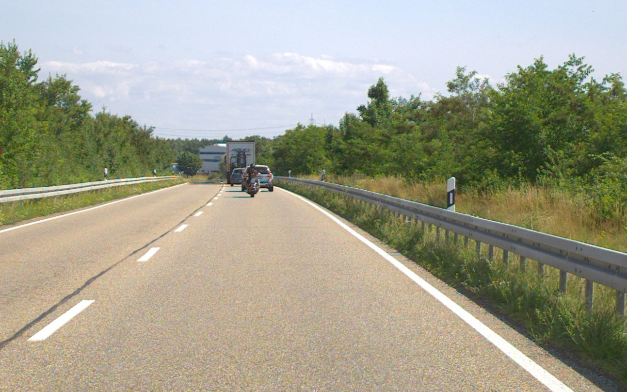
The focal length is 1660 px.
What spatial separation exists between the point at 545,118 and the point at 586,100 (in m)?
7.87

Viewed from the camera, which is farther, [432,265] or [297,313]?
[432,265]

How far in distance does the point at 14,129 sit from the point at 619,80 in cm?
2278

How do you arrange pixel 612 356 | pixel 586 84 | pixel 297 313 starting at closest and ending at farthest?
pixel 612 356
pixel 297 313
pixel 586 84

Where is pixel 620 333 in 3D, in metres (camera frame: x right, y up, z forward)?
(2.35, -1.04, 12.75)

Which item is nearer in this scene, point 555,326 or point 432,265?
point 555,326

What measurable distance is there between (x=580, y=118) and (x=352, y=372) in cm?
3591

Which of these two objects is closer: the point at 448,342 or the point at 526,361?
the point at 526,361

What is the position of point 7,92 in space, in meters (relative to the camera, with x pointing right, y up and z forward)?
(-11.87, 3.98, 64.32)

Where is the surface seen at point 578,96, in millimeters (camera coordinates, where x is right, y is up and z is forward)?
(8885, 3305, 55850)

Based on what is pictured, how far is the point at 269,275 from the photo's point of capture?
2184 centimetres

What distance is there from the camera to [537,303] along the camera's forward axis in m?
15.9

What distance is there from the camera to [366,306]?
1726cm

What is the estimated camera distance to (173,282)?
20.6 m

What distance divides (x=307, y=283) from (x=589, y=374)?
898cm

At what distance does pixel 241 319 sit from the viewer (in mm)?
15762

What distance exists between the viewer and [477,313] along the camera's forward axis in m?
16.4

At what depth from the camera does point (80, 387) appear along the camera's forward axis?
11.2 meters

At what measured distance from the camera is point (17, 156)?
6158 cm

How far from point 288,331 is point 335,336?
1.98ft

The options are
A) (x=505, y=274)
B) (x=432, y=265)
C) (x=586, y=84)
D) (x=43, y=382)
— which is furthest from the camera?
(x=586, y=84)

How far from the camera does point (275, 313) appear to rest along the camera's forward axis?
16.4 m

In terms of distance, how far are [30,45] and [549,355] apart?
60.4m
